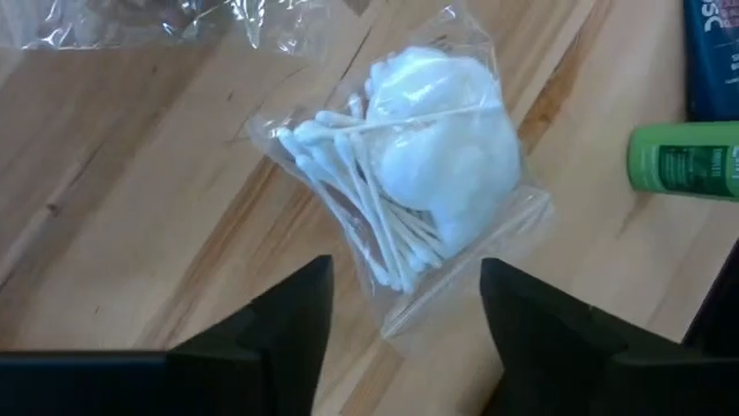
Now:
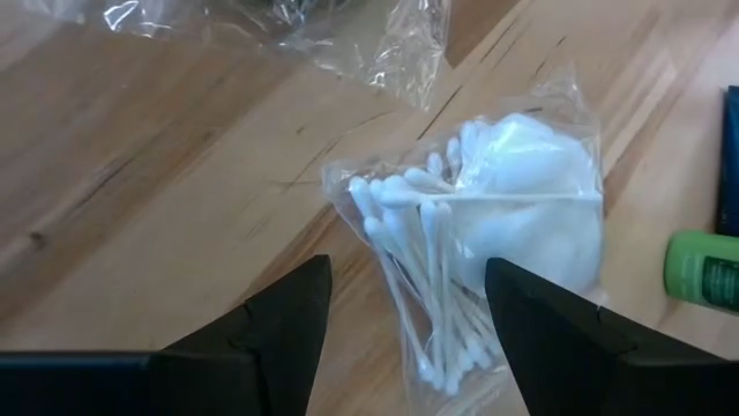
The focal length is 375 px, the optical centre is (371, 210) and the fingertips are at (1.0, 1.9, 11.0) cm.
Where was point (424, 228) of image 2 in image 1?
[342, 157]
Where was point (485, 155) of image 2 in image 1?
[385, 87]
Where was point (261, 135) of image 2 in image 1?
[198, 107]
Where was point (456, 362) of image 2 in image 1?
[407, 265]
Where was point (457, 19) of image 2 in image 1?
out of view
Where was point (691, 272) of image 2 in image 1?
[648, 163]
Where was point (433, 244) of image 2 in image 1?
[354, 168]
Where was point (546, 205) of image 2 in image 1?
[449, 120]
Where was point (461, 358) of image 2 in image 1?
[411, 261]
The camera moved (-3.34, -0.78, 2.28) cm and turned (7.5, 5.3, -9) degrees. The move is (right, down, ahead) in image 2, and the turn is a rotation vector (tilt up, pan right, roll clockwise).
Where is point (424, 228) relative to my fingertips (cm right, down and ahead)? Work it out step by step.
Same point in image 1: (342, 157)
Lens distortion: small
Corrected for the turn = (342, 157) rotated by (-7.5, -5.3, 9) degrees = (312, 199)
Disparity in x = 312 − 424 = -112 px
Pixels from centre = 312 − 371 = -59 px
Depth = (focal length × move right − pixels from centre × move ahead) / disparity = (375 × (-3.34) − (-59) × 2.28) / (-112) = (-1252.5 − (-134.52)) / (-112) = -1117.98 / (-112) = 10.0 cm
Right of the camera = (x − centre x) × depth / focal length = (424 − 371) × 10.0 / 375 = 1.4 cm
Down from the camera = (y − centre y) × depth / focal length = (228 − 210) × 10.0 / 375 = 0.5 cm
From the fingertips = (right, down, depth) − fingertips = (1.4, 0.5, 10.0) − (1.0, 1.9, 11.0) = (0.4, -1.4, -1.0) cm
Between the fingers? maybe
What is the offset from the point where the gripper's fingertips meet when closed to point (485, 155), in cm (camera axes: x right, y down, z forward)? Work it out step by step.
Same point in image 1: (385, 87)
Lens distortion: small
Corrected for the turn = (385, 87) rotated by (-7.5, -5.3, 9) degrees = (365, 140)
Disparity in x = 365 − 485 = -120 px
Pixels from centre = 365 − 371 = -6 px
Depth = (focal length × move right − pixels from centre × move ahead) / disparity = (375 × (-3.34) − (-6) × 2.28) / (-120) = (-1252.5 − (-13.68)) / (-120) = -1238.82 / (-120) = 10.3 cm
Right of the camera = (x − centre x) × depth / focal length = (485 − 371) × 10.3 / 375 = 3.1 cm
Down from the camera = (y − centre y) × depth / focal length = (155 − 210) × 10.3 / 375 = -1.5 cm
From the fingertips = (right, down, depth) − fingertips = (3.1, -1.5, 10.3) − (1.0, 1.9, 11.0) = (2.1, -3.4, -0.7) cm
Between the fingers? no
